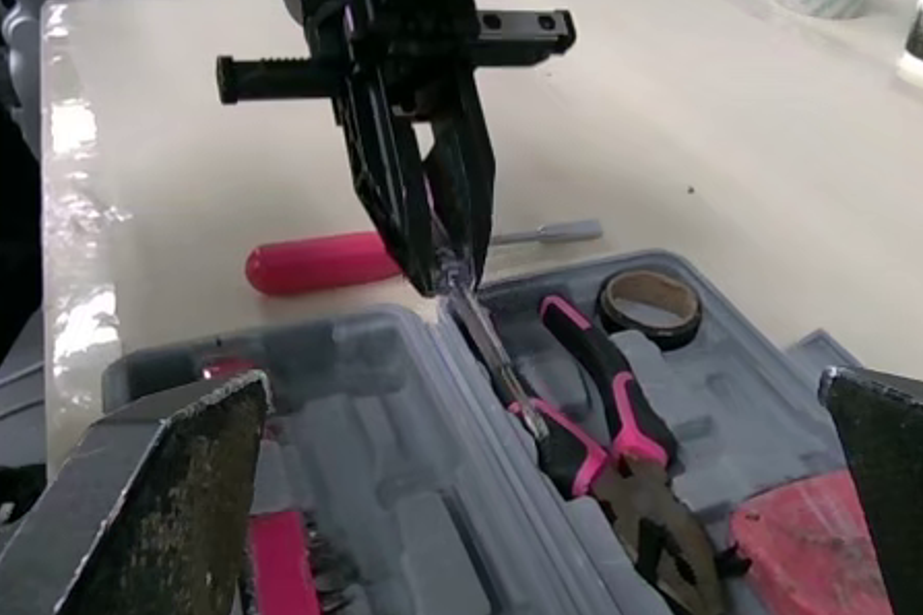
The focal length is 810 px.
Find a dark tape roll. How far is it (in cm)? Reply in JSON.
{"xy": [649, 304], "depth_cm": 34.3}
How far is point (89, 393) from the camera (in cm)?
32.1
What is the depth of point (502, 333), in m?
0.331
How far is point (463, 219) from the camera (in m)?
0.252
